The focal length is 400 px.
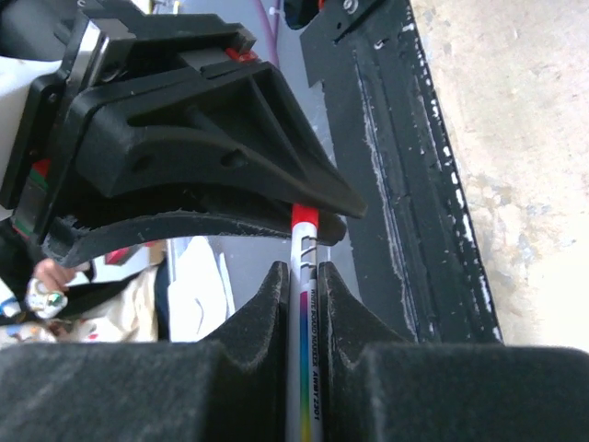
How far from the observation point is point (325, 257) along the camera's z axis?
0.378m

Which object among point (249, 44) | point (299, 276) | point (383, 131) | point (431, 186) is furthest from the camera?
point (383, 131)

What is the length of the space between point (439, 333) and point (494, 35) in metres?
0.205

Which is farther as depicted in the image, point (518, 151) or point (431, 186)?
point (431, 186)

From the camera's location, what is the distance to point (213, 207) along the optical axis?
0.150 metres

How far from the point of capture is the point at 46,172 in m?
0.111

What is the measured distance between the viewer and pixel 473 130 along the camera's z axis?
0.267 meters

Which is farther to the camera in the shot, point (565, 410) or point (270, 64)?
point (270, 64)

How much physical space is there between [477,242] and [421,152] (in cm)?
8.1

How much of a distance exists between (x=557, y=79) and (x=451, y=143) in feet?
0.241

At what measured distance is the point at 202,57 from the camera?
0.142 m

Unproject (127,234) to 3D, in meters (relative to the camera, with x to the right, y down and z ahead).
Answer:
(-0.056, 0.004, 0.135)

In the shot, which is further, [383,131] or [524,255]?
[383,131]

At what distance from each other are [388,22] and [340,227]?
0.229 m

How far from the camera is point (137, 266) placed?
41.45 inches

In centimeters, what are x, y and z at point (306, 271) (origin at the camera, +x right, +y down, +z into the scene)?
(0.4, 1.8, 14.0)

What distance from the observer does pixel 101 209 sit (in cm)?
12.3

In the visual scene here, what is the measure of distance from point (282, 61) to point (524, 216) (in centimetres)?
32.0

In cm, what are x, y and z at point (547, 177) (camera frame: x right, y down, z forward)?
(14.8, -2.6, 22.7)

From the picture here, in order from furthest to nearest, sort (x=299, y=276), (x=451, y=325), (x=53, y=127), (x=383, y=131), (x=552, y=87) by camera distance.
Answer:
1. (x=383, y=131)
2. (x=451, y=325)
3. (x=552, y=87)
4. (x=299, y=276)
5. (x=53, y=127)

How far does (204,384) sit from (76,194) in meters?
0.098

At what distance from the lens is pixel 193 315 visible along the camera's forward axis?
2.012ft

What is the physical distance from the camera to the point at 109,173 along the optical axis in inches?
4.08
